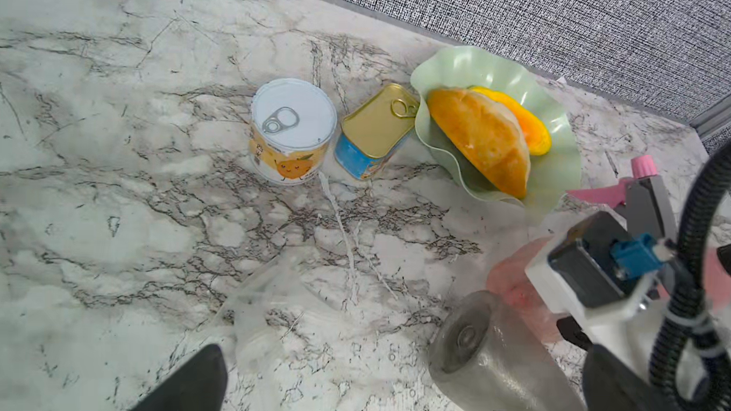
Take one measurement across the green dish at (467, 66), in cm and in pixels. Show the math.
Real size ≈ 21.8 cm
Opposite edges: (429, 58), (560, 198)
Apparent size = √((560 − 429)² + (198 − 58)²) = 192 px
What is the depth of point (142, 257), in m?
0.266
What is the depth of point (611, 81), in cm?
66.2
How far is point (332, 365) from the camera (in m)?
0.280
